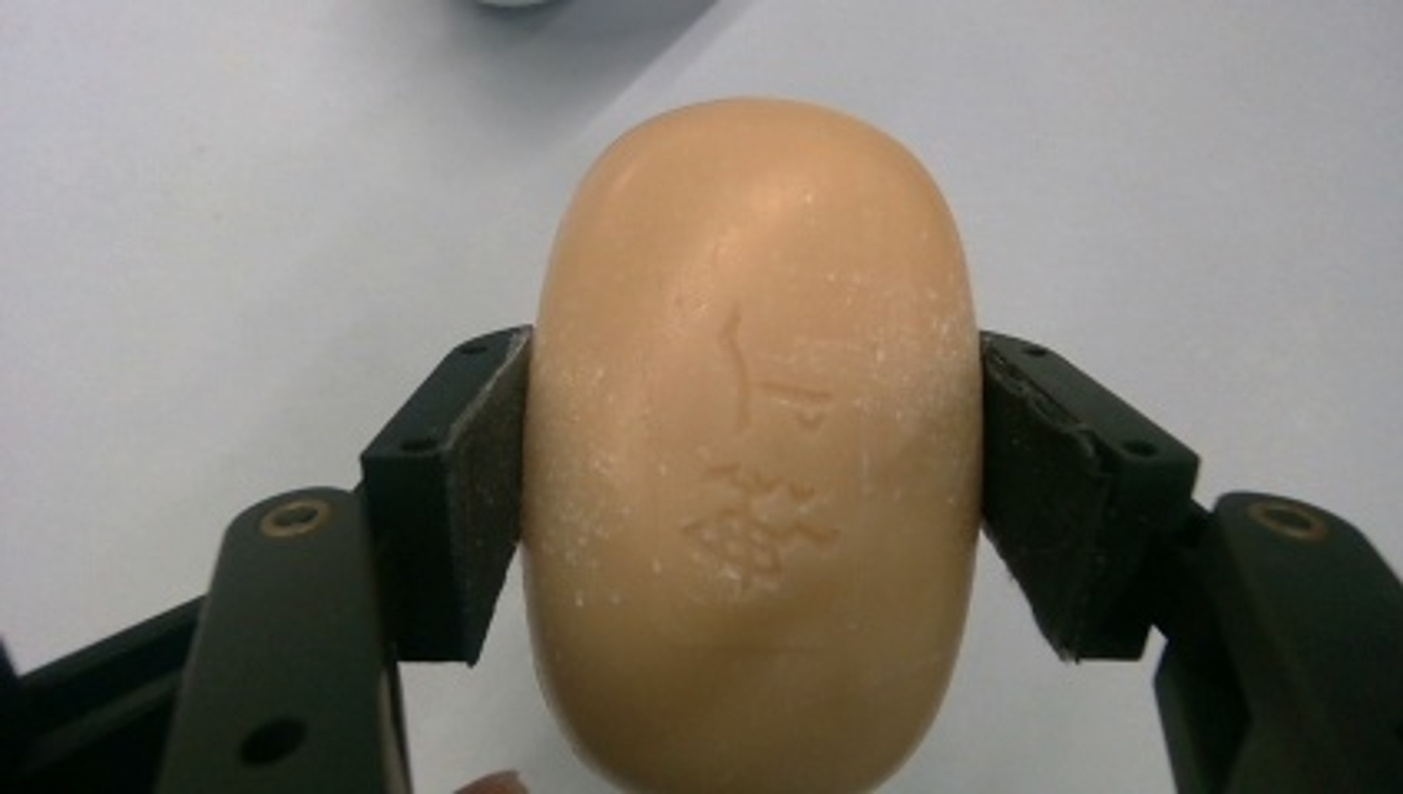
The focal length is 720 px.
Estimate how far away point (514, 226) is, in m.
0.20
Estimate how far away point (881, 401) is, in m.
0.08
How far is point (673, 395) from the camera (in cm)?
8.0
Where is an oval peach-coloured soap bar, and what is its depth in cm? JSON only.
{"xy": [746, 534], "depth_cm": 7.8}
